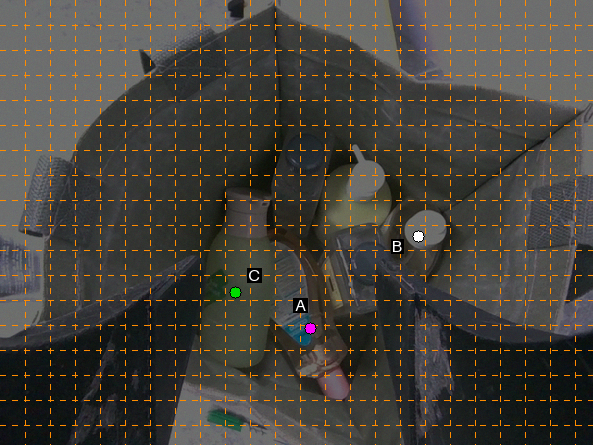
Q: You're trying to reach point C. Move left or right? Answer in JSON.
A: {"value": "left"}
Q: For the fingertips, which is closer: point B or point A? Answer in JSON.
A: {"value": "point B"}
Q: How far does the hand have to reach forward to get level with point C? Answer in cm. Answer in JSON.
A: {"value_cm": 9.2}
